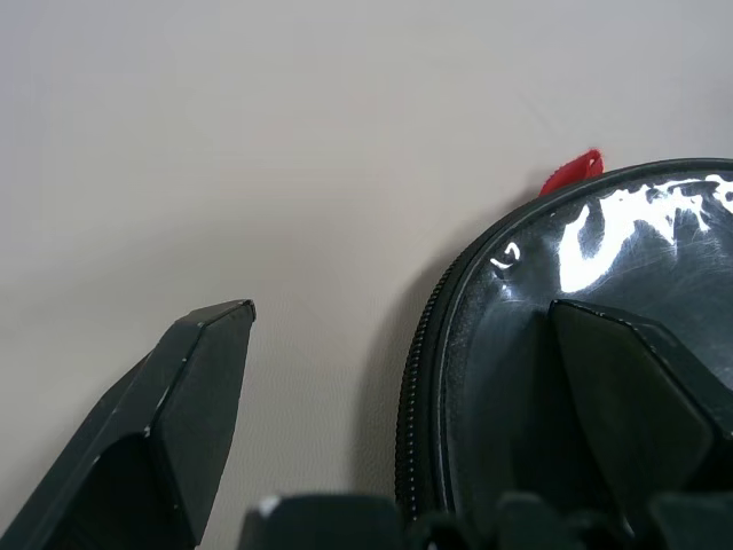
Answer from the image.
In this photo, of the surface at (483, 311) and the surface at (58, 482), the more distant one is the surface at (483, 311).
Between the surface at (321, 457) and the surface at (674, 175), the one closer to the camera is the surface at (321, 457).
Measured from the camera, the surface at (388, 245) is 0.130 meters away.
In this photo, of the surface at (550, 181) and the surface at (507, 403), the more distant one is the surface at (550, 181).
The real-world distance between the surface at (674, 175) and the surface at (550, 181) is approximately 0.032 meters.
